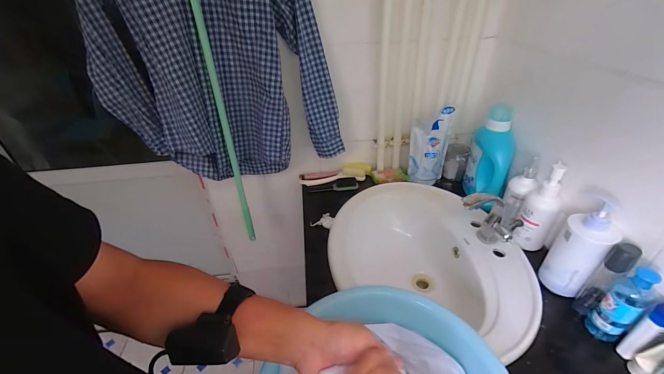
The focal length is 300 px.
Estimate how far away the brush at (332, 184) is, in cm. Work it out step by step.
Opposite edges: (302, 186), (361, 181)
Actual size across the line of sight ≈ 19.0 cm
Size in the image = √((361 − 302)² + (186 − 181)²) = 59 px
Depth = focal length × actual size / size in the image = 300 × 19.0 / 59 = 96.6 cm
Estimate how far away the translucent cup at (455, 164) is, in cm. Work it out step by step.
Opposite edges: (460, 143), (450, 180)
Actual size across the line of sight ≈ 12.5 cm
Size in the image = √((460 − 450)² + (180 − 143)²) = 38 px
Depth = focal length × actual size / size in the image = 300 × 12.5 / 38 = 98.7 cm
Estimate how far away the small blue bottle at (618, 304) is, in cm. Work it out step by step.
Opposite edges: (656, 270), (592, 336)
Actual size across the line of sight ≈ 16.0 cm
Size in the image = √((656 − 592)² + (336 − 270)²) = 92 px
Depth = focal length × actual size / size in the image = 300 × 16.0 / 92 = 52.2 cm
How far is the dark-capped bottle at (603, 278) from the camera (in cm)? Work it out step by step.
Opposite edges: (573, 307), (635, 245)
Actual size across the line of sight ≈ 16.4 cm
Size in the image = √((635 − 573)² + (307 − 245)²) = 88 px
Depth = focal length × actual size / size in the image = 300 × 16.4 / 88 = 55.9 cm
